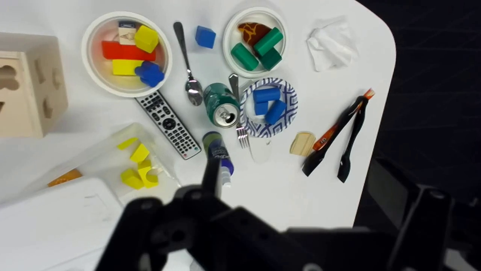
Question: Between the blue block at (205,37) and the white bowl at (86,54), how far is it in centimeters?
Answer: ~21.7 cm.

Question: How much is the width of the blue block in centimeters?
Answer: ~3.9 cm.

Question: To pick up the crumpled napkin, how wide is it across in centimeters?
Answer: ~10.7 cm.

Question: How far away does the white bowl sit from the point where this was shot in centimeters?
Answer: ~48.8 cm.

